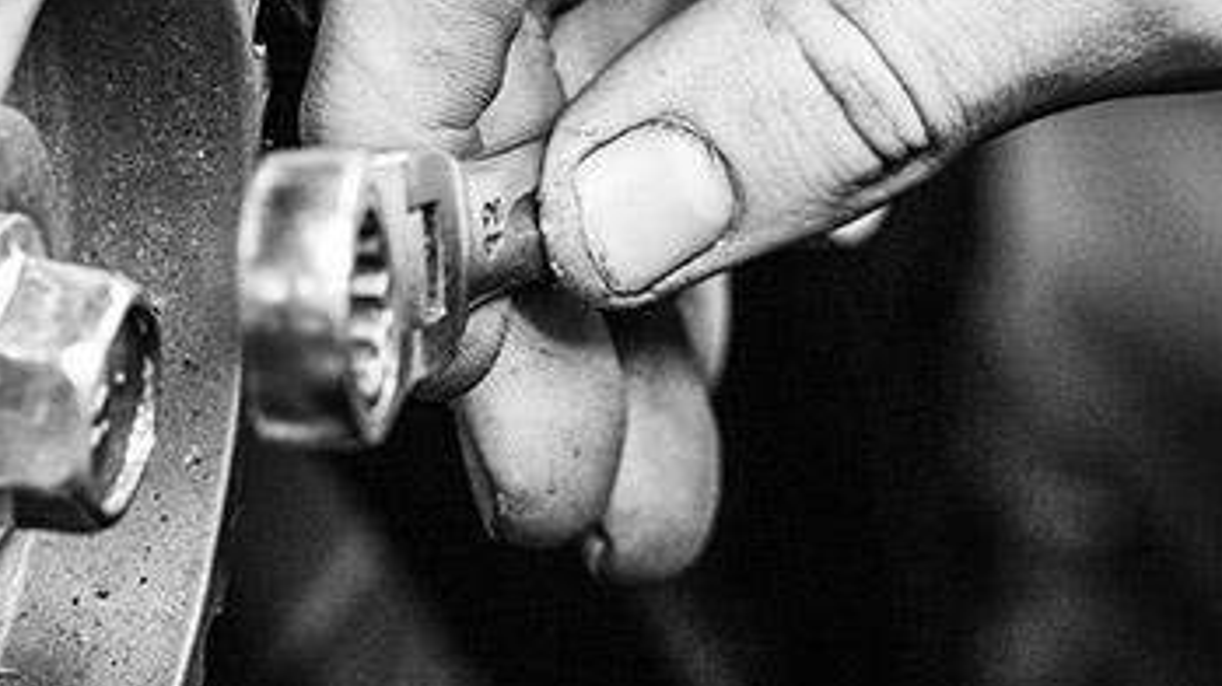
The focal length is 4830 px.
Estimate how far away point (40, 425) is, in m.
0.42
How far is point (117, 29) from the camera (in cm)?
45.8
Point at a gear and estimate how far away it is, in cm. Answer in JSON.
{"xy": [15, 120], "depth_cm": 44.9}
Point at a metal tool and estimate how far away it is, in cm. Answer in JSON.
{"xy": [372, 278], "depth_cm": 43.1}
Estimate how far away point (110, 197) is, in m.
0.47
